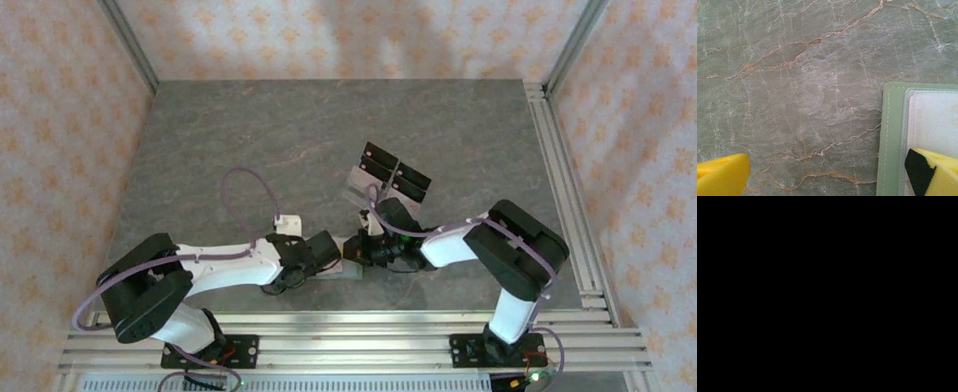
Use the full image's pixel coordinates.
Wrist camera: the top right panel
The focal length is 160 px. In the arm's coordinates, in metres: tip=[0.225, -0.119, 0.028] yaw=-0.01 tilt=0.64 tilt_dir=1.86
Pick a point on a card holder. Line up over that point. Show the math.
Card holder: at (892, 139)
Where the gripper would land: (834, 151)
Error right in the image: about 0.039 m
Error up in the image: about 0.008 m
Image right, in the arm's axes = (cos(yaw), sin(yaw)) = (cos(-0.01), sin(-0.01)) = (1.000, -0.010)
Image up, in the arm's axes = (-sin(yaw), cos(yaw)) = (0.010, 1.000)
Move = error right * image right + error up * image up = 0.039 * (1.000, -0.010) + 0.008 * (0.010, 1.000) = (0.039, 0.008) m
Target = tip + move = (0.225, -0.119) + (0.039, 0.008) = (0.264, -0.111) m
Distance to move = sqrt(0.039^2 + 0.008^2) = 0.040 m
Lined up to begin with (within 0.02 m)? 0.040 >= 0.02, so no
